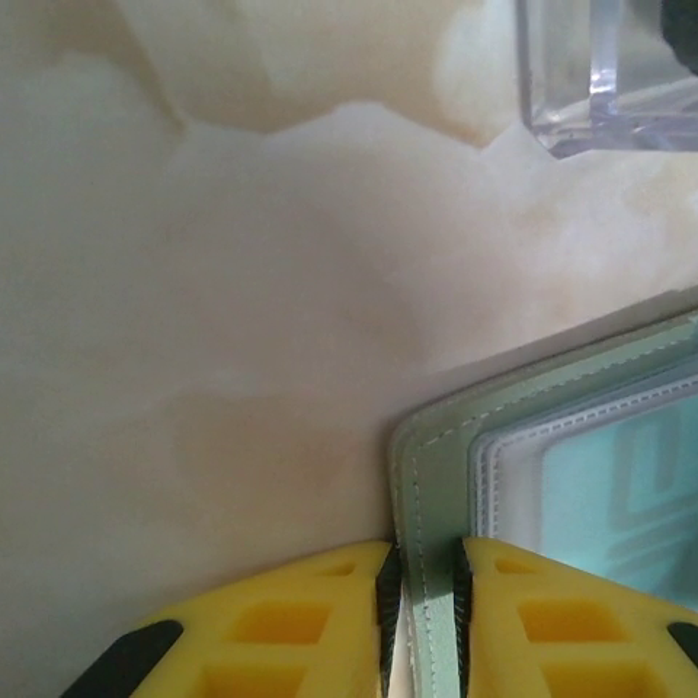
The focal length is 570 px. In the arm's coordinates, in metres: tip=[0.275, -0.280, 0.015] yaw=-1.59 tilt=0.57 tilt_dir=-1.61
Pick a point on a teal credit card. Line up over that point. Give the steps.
Teal credit card: pixel (660, 500)
Going straight down, the gripper lands at: (425, 562)
Offset right in the image ~ 0.042 m
Offset up in the image ~ 0.003 m
Image right, in the arm's axes = (cos(yaw), sin(yaw)) = (cos(-1.59), sin(-1.59)) = (-0.019, -1.000)
Image up, in the arm's axes = (-sin(yaw), cos(yaw)) = (1.000, -0.019)
Move = offset right * image right + offset up * image up = 0.042 * (-0.019, -1.000) + 0.003 * (1.000, -0.019) = (0.002, -0.042) m
Target = tip + move = (0.275, -0.280) + (0.002, -0.042) = (0.277, -0.322) m
Distance to move = sqrt(0.002**2 + (-0.042)**2) = 0.042 m
Lined up to begin with (within 0.02 m)? 0.042 >= 0.02, so no
